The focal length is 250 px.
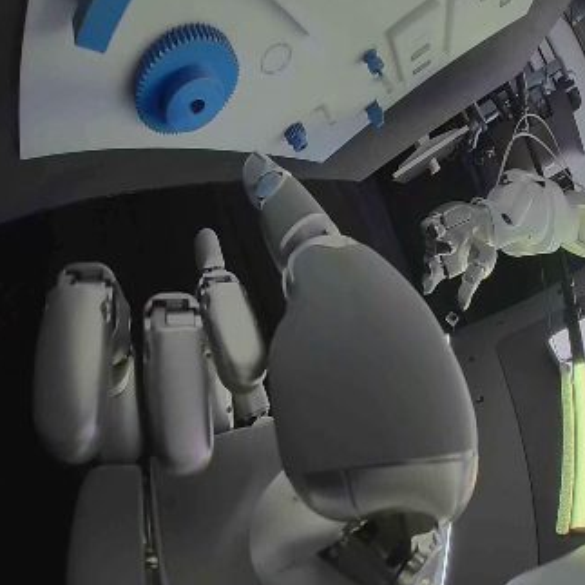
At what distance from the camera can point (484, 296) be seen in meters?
2.642

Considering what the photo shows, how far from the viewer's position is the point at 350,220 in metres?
1.431

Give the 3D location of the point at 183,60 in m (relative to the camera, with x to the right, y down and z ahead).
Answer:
(-0.051, -0.090, 0.089)

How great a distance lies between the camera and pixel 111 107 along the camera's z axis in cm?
9.5

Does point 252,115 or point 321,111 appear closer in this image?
point 252,115

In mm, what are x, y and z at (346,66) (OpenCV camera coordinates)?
(51, -160, 178)

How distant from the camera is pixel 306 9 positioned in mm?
98

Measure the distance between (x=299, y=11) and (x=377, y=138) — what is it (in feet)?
1.301

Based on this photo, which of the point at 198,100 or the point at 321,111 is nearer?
the point at 198,100

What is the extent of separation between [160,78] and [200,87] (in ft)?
0.068

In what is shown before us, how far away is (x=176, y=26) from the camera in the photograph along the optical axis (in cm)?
8.0

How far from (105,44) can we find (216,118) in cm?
11.8

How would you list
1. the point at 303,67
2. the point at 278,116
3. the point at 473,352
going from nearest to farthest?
the point at 303,67
the point at 278,116
the point at 473,352

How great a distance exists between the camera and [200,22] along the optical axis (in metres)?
0.086

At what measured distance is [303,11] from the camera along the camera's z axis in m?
0.097

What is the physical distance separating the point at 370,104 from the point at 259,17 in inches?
8.67

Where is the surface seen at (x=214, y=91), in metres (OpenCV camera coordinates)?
(-0.040, -0.085, 0.108)

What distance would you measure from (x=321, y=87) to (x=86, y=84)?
0.189 metres

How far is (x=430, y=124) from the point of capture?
52.0 centimetres

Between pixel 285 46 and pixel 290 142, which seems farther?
pixel 290 142

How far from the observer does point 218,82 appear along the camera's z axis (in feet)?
0.345

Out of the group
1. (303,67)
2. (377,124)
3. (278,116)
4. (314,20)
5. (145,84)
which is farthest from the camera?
(377,124)

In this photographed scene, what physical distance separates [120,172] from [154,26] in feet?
0.335
